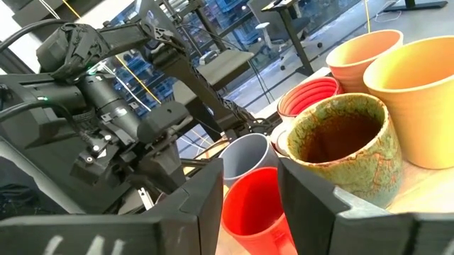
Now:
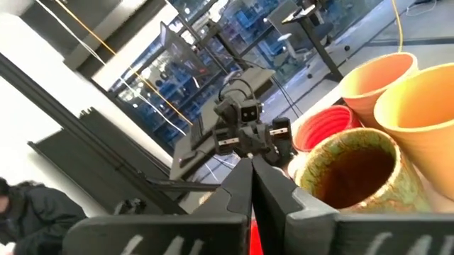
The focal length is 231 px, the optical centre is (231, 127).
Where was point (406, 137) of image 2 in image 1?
[394, 98]
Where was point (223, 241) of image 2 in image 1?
on the gripper
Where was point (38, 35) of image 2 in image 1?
out of view
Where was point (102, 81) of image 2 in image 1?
hidden
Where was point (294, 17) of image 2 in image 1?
[274, 5]
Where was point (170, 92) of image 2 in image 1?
[138, 70]
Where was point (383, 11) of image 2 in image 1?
[355, 14]
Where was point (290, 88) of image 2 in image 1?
[264, 77]
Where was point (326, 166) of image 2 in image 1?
[311, 130]
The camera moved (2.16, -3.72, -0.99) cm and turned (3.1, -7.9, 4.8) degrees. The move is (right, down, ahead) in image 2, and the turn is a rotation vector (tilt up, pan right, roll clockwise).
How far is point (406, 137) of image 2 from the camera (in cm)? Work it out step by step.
Same point in image 1: (394, 98)
Lens distortion: small
With the camera's turn undone = (394, 98) rotated by (-3.1, 7.9, -4.8) degrees = (443, 92)
Shift in y = 92 - 137 = -45 px
Pixels from centre = 92 - 127 = -35 px
Depth = (focal length * move down - pixels from centre * move ahead) / shift = (231 * (-3.72) - (-35) * (-0.99)) / (-45) = (-859.32 - 34.65) / (-45) = -893.97 / (-45) = 19.9 cm
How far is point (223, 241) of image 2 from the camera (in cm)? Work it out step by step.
Same point in image 1: it moves with the camera, so can't triangulate
Depth ~ 3.5 cm
